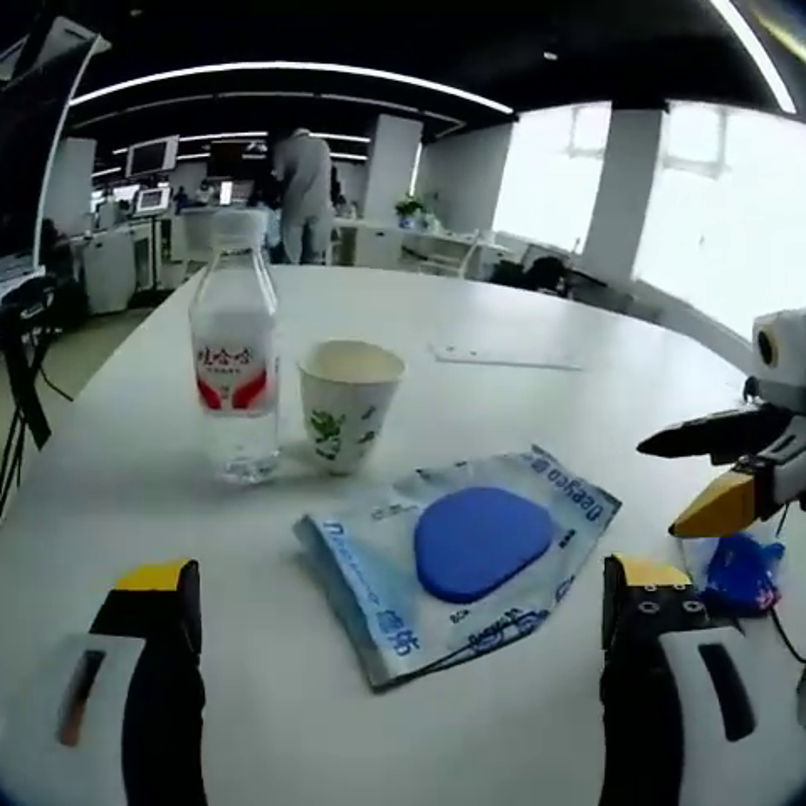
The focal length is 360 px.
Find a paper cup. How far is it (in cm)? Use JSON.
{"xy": [334, 412], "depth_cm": 22.5}
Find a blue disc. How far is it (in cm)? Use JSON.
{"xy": [481, 536], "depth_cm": 21.4}
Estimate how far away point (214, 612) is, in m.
0.153
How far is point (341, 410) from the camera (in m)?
0.224
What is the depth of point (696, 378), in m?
0.710
